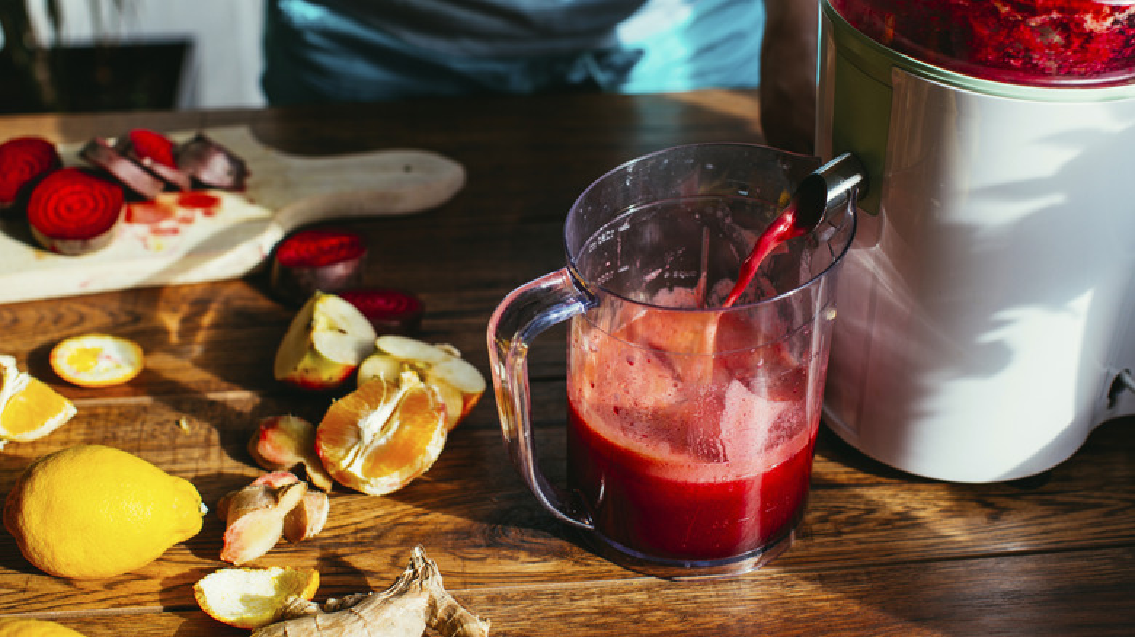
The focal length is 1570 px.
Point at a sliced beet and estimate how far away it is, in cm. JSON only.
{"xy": [74, 211], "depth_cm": 95.2}
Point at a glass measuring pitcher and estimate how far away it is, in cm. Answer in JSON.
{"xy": [680, 359], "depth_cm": 70.2}
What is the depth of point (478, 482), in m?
0.815
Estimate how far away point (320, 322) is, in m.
0.853
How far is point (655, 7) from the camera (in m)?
1.164
